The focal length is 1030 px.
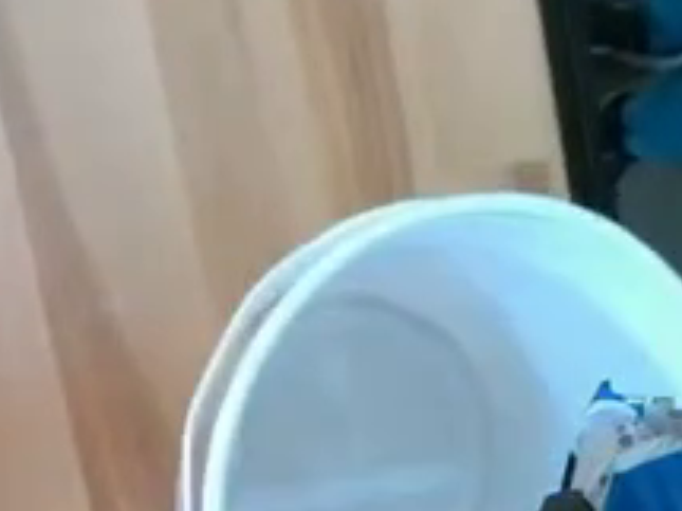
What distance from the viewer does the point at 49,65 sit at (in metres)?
0.331

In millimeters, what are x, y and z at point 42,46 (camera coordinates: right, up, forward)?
(-83, 59, 331)

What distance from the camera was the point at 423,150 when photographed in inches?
14.55

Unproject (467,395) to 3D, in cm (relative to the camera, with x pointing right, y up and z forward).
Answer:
(4.5, -4.9, 35.9)

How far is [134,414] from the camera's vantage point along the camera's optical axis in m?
0.329

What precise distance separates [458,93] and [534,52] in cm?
3.8

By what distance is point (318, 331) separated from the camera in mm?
349

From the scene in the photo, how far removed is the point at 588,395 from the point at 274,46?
0.152 meters

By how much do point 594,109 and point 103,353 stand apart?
202 millimetres

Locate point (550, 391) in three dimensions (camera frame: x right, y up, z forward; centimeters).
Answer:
(6.9, -4.5, 33.1)

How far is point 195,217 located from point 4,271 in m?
0.057

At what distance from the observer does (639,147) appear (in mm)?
1287

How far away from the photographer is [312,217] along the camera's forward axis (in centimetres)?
35.4

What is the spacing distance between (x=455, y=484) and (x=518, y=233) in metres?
0.128

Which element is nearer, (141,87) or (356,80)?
(141,87)

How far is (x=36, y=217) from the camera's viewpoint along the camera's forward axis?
32.5 cm

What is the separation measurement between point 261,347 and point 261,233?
129mm

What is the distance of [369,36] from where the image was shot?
1.201 ft

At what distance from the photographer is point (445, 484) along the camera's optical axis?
0.356m
